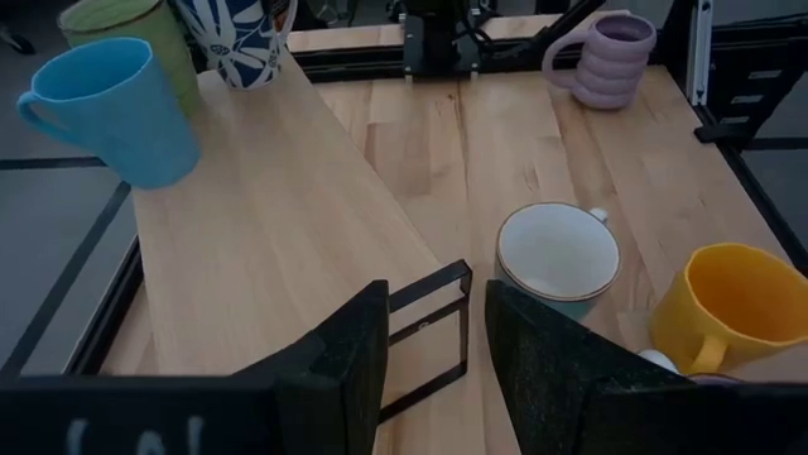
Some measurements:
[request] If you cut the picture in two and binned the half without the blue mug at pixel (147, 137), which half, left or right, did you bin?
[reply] right
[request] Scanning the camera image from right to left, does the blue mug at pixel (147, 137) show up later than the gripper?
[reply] yes
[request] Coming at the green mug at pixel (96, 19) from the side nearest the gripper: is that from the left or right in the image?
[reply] right
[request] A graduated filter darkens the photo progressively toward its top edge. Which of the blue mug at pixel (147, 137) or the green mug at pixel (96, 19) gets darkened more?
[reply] the green mug
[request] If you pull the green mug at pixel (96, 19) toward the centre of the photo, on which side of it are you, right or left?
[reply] right
